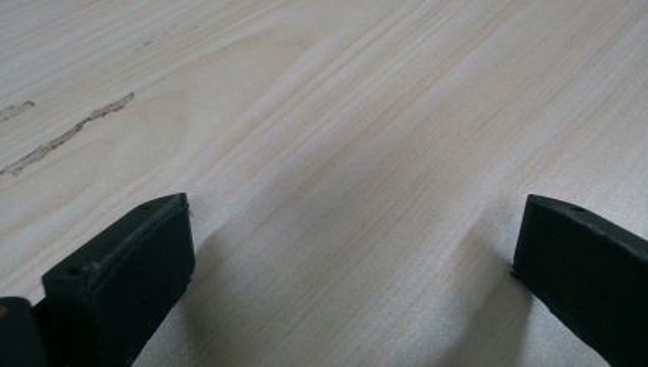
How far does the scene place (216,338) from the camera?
0.300 ft

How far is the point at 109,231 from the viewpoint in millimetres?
66

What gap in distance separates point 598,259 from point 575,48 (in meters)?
0.119

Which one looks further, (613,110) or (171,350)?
(613,110)

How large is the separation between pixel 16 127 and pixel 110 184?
0.157 feet

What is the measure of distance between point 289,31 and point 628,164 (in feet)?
0.457

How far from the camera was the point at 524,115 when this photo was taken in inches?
4.92

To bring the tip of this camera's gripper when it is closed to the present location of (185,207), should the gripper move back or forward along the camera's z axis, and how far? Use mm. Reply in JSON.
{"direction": "back", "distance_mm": 32}

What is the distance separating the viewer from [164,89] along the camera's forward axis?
0.130m

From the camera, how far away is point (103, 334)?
0.054m

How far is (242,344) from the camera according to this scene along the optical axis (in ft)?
0.298

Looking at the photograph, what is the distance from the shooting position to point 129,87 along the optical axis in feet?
0.428

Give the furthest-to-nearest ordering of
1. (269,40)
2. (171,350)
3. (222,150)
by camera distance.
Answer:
1. (269,40)
2. (222,150)
3. (171,350)

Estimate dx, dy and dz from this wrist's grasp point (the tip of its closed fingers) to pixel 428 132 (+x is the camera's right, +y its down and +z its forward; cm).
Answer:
(2.8, -2.5, 0.9)

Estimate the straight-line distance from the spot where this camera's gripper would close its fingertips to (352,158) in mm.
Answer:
16

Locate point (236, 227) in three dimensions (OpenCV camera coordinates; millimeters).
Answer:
(-28, 14, 106)

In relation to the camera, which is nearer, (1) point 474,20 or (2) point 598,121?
(2) point 598,121

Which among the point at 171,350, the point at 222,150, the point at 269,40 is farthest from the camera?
the point at 269,40

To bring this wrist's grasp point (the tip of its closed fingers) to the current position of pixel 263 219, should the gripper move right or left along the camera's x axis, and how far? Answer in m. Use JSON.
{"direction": "left", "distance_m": 0.030}

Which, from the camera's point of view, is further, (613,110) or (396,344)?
(613,110)

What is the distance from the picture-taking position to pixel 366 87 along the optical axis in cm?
13.1

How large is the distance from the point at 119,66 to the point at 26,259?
8.0 cm

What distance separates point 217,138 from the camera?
0.394ft

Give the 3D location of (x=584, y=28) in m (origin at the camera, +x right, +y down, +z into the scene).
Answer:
(0.116, -0.069, 0.146)

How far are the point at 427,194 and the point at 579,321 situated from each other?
0.052m

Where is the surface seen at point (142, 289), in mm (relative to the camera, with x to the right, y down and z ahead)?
(-35, 21, 64)

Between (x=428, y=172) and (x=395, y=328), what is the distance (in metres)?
0.052
